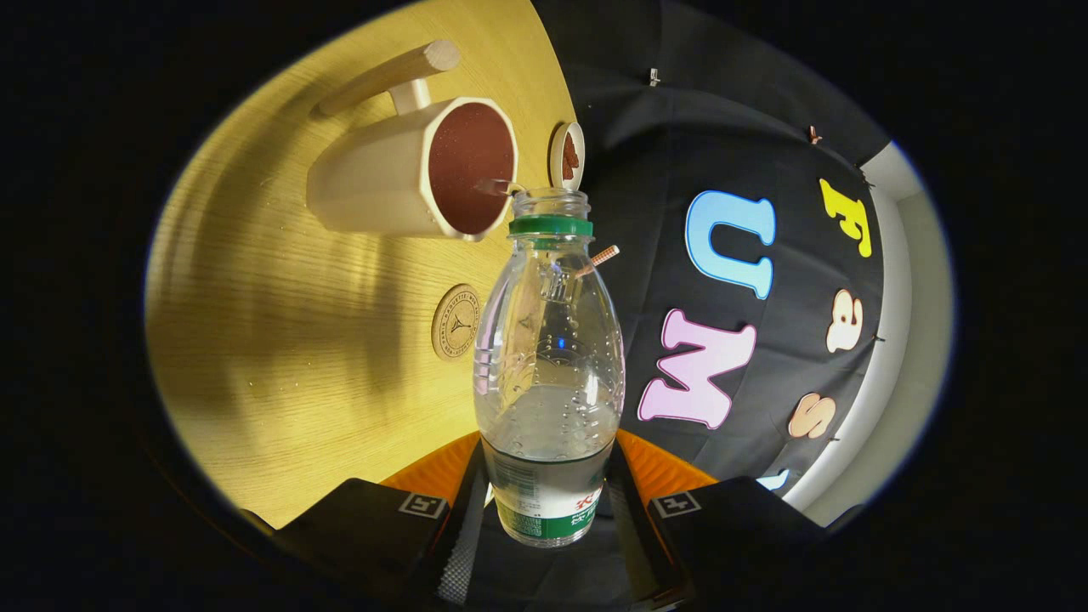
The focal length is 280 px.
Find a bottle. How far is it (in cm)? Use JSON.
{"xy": [548, 365], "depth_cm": 9.0}
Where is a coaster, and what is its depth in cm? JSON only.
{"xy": [456, 322], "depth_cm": 29.8}
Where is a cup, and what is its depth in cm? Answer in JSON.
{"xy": [416, 170], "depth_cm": 6.8}
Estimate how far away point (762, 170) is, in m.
0.592
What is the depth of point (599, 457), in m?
0.099
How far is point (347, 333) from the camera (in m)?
0.155
